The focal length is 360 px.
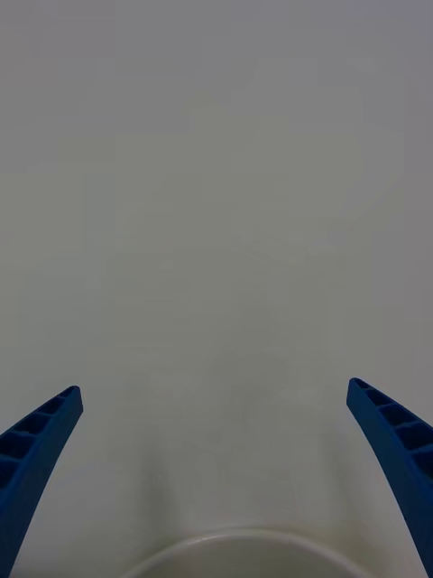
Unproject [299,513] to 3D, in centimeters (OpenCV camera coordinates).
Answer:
(5.4, 14.5, 22.8)

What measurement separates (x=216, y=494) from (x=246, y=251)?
0.520 feet

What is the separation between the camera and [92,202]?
224 millimetres

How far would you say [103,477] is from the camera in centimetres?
23.0

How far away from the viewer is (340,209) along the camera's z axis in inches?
8.70

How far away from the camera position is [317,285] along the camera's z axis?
0.22 metres

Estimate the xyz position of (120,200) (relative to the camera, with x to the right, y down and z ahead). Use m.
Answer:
(-0.060, -0.056, 0.224)

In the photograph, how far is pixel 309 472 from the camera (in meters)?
0.23

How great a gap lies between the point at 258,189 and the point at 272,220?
0.02 metres

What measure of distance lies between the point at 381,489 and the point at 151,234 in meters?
0.22

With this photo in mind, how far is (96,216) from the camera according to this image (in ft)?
0.73

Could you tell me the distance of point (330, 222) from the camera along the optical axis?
22.1cm

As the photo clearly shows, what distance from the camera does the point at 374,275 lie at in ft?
0.73

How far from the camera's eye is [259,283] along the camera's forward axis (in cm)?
22.2

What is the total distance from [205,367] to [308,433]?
79mm

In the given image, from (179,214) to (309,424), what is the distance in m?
0.16

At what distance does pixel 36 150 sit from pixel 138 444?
0.20 m

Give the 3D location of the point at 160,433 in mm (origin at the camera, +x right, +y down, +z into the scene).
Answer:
(-35, 92, 226)
